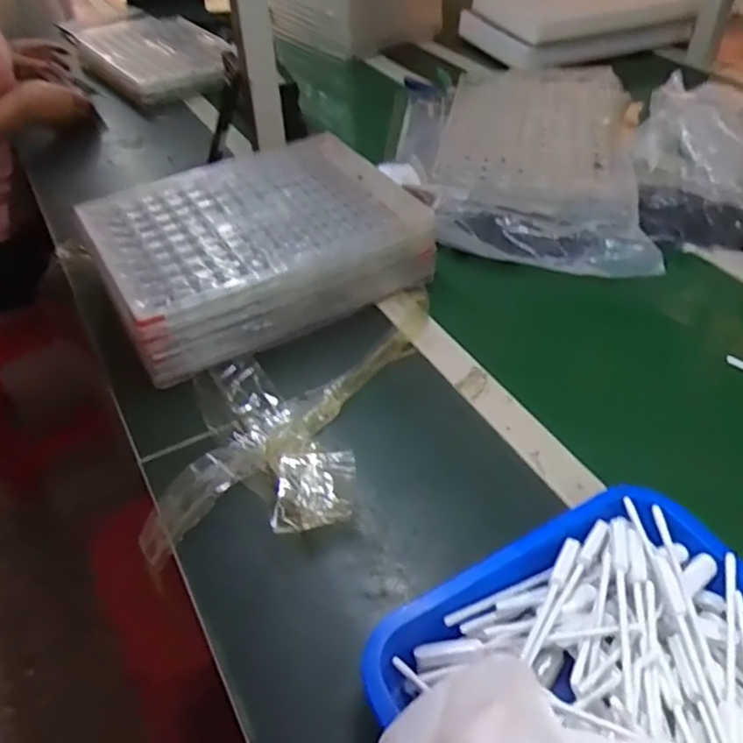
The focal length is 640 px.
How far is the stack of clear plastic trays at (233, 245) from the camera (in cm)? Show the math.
Opposite edges: (125, 328), (430, 208)
Actual span ≈ 38.8 cm
Span in the image = √((430 − 125)² + (328 − 208)²) = 328 px
Depth = focal length × actual span ÷ span in the image = 640 × 38.8 ÷ 328 = 75.7 cm
